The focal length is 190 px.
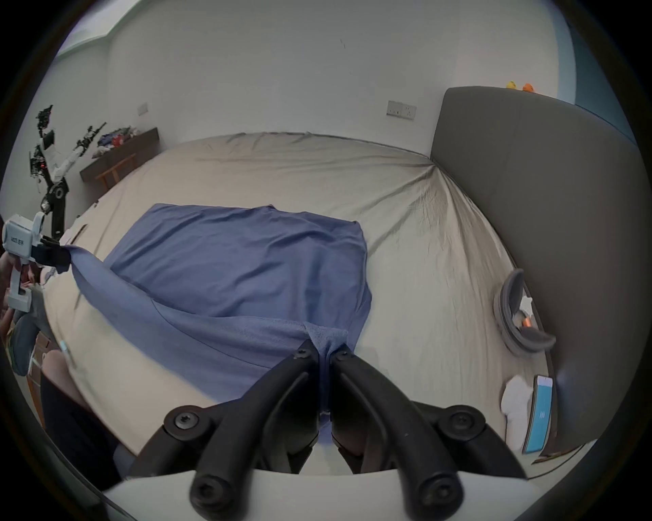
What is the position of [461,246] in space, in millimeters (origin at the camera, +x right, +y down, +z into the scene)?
(332, -35, 397)

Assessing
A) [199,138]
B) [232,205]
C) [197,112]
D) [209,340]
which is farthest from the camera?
[199,138]

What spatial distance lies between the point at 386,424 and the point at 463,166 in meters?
0.951

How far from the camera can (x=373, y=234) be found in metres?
0.401

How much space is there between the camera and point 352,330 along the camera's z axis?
252 mm

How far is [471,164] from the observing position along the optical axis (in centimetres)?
57.3

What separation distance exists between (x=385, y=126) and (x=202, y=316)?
1288mm

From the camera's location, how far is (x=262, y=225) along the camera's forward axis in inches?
15.28

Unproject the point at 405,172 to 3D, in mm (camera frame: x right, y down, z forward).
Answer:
(332, -369, 705)

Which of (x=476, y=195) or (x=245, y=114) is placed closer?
(x=476, y=195)

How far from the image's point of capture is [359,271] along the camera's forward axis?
31.2 centimetres

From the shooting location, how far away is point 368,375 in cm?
7.1

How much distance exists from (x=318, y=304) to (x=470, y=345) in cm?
25.9

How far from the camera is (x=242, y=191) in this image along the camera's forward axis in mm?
509

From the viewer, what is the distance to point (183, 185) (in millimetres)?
552

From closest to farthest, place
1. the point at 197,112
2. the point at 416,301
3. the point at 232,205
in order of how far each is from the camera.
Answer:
the point at 416,301 < the point at 232,205 < the point at 197,112

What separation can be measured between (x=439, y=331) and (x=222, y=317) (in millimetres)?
323

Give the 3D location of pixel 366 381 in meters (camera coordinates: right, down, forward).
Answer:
(0.016, 0.049, 0.067)

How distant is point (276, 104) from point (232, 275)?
1223 mm

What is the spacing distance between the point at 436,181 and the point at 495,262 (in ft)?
1.503

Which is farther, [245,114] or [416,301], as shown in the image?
[245,114]

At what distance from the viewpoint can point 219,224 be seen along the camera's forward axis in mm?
400

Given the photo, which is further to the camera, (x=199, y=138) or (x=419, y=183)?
(x=199, y=138)
